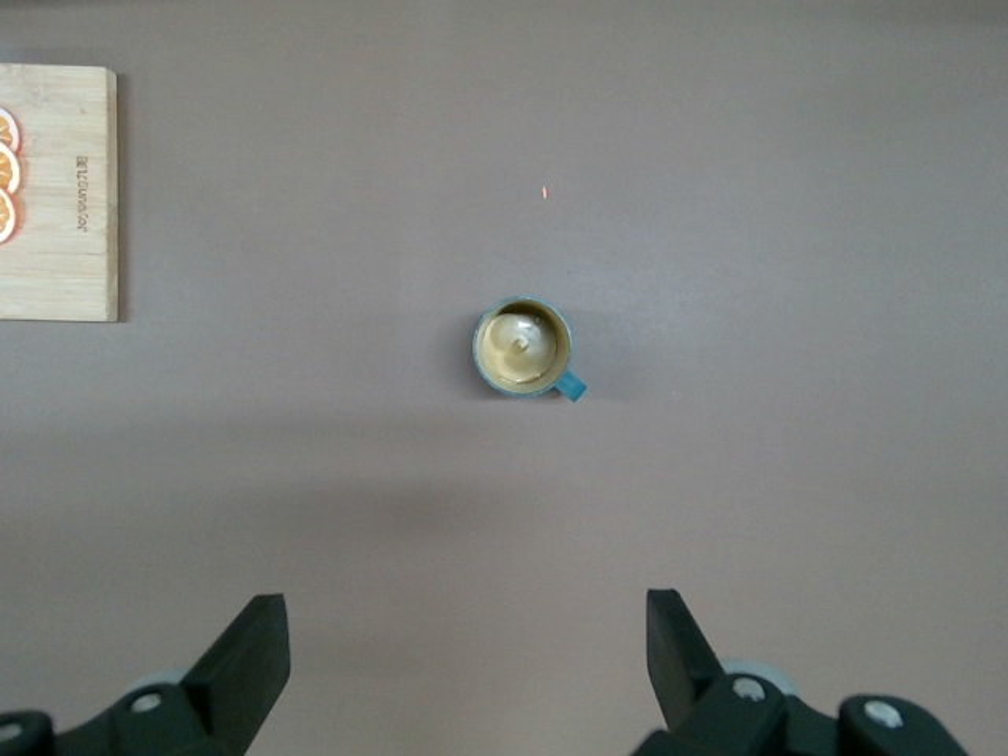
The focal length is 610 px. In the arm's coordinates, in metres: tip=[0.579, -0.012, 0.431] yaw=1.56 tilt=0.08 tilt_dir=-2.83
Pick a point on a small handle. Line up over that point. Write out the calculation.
Small handle: at (569, 385)
Spot straight below the gripper: (504, 425)
Gap right in the picture ≈ 0.061 m
Gap up in the picture ≈ 0.040 m
Picture right, in the arm's axes = (cos(yaw), sin(yaw)) = (cos(1.56), sin(1.56)) = (0.011, 1.000)
Picture up, in the arm's axes = (-sin(yaw), cos(yaw)) = (-1.000, 0.011)
Move = gap right × picture right + gap up × picture up = 0.061 × (0.011, 1.000) + 0.040 × (-1.000, 0.011) = (-0.039, 0.061) m
Target = tip + move = (0.579, -0.012) + (-0.039, 0.061) = (0.540, 0.049) m
Distance to move = √((-0.039)² + 0.061²) = 0.072 m
Lined up already (within 0.02 m)? 0.072 ≥ 0.02, so no
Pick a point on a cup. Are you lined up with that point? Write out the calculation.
Cup: at (523, 345)
Spot straight below the gripper: (504, 425)
Gap right in the picture ≈ 0.019 m
Gap up in the picture ≈ 0.077 m
Picture right, in the arm's axes = (cos(yaw), sin(yaw)) = (cos(1.56), sin(1.56)) = (0.011, 1.000)
Picture up, in the arm's axes = (-sin(yaw), cos(yaw)) = (-1.000, 0.011)
Move = gap right × picture right + gap up × picture up = 0.019 × (0.011, 1.000) + 0.077 × (-1.000, 0.011) = (-0.077, 0.020) m
Target = tip + move = (0.579, -0.012) + (-0.077, 0.020) = (0.502, 0.008) m
Distance to move = √((-0.077)² + 0.020²) = 0.080 m
Lined up (within 0.02 m)? 0.080 ≥ 0.02, so no
